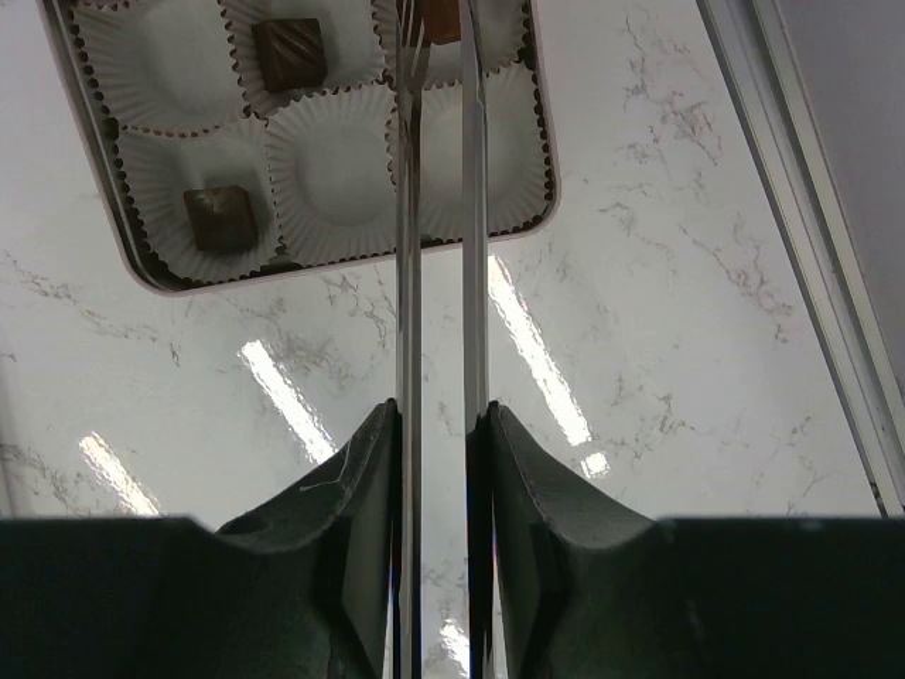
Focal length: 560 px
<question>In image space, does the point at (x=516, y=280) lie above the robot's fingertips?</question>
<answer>yes</answer>
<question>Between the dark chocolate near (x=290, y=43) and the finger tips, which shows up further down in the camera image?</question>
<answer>the finger tips</answer>
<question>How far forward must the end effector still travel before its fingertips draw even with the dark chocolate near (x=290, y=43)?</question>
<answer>around 163 millimetres</answer>
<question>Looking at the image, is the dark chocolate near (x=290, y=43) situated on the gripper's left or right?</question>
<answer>left</answer>
